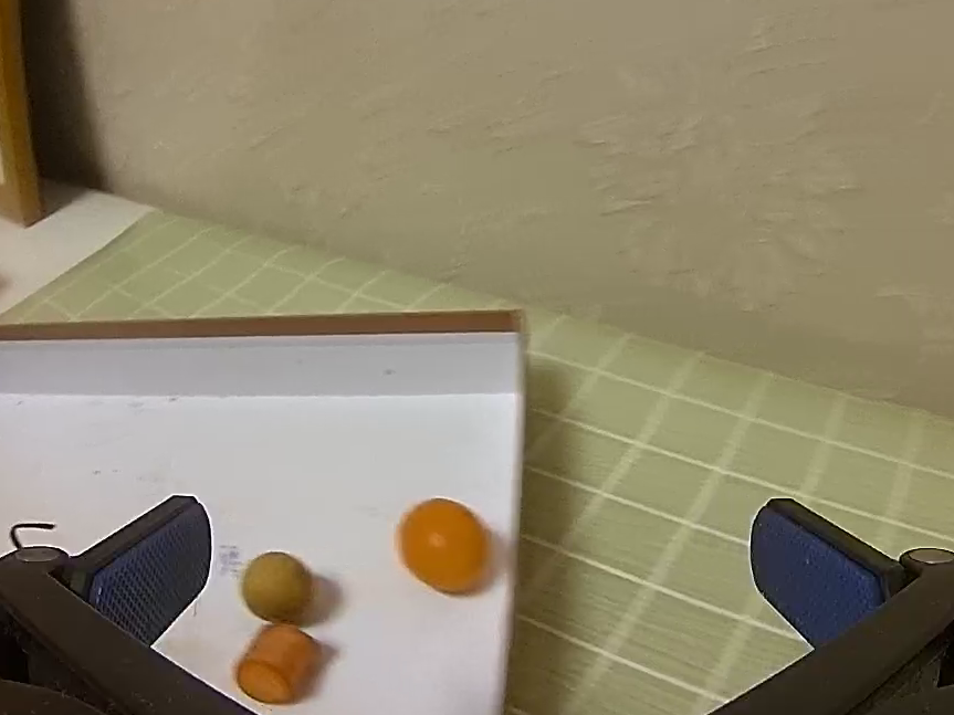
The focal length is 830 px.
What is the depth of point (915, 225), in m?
0.320
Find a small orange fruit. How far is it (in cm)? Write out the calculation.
Location: (443, 547)
Edges: (404, 517), (485, 571)
Size in pixels = sqrt((485 - 404)^2 + (571 - 517)^2) = 97 px
Real size: about 3.4 cm
Depth = focal length * real size / size in pixels = 830 * 3.4 / 97 = 29.1 cm
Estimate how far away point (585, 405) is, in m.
0.364
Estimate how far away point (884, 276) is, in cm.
33.9
